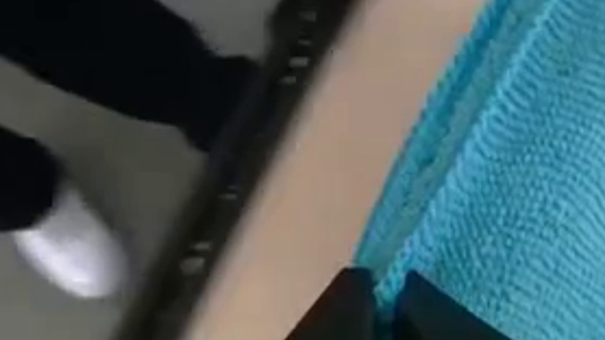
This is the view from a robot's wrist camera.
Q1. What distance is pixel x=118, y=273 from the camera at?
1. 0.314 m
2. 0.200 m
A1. 2

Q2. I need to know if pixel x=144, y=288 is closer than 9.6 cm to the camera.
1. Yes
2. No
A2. 2

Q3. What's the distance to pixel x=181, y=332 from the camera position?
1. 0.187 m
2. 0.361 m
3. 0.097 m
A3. 1

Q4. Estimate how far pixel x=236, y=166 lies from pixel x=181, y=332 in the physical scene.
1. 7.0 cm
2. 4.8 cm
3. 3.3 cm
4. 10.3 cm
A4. 2

